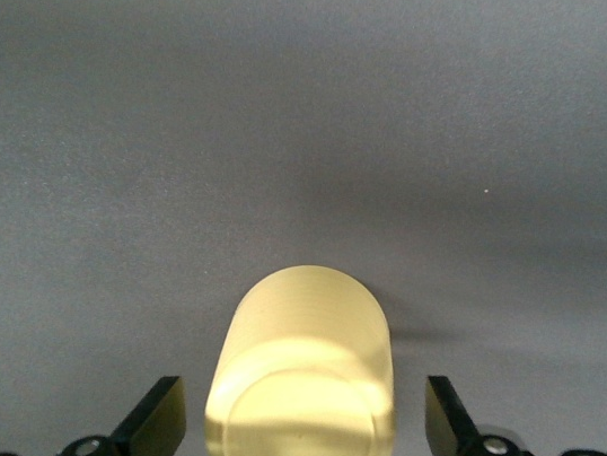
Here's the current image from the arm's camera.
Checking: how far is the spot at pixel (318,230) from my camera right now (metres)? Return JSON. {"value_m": 0.207}
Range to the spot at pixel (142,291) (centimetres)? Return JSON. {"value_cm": 21.2}
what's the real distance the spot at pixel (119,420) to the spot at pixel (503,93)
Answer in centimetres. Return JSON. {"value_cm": 24.4}
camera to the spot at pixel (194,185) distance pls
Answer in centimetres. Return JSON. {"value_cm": 20.8}
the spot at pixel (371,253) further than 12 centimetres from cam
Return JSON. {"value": true}
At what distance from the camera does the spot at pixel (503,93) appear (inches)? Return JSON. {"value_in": 7.9}
